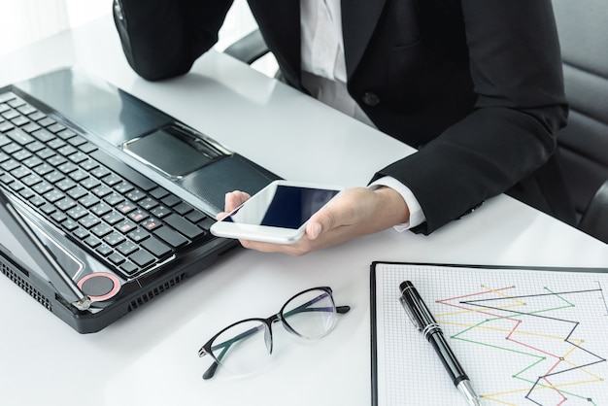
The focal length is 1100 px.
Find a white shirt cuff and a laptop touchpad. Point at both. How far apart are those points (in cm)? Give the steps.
White shirt cuff: pixel (408, 200), depth ~ 103.5 cm
Laptop touchpad: pixel (173, 151), depth ~ 112.8 cm
Gap in the image plane ~ 23.8 cm
Depth gap = 112.8 - 103.5 = 9.3 cm
Straight-line distance = sqrt(gap in the image plane**2 + depth gap**2) = sqrt(23.8**2 + 9.3**2) = 25.6 cm
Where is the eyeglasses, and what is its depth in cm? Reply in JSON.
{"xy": [258, 331], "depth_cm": 93.0}
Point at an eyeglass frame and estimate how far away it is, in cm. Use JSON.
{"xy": [264, 321], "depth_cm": 92.7}
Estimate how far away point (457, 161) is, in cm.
107.7
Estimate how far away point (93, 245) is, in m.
0.966
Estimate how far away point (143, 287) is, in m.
0.937
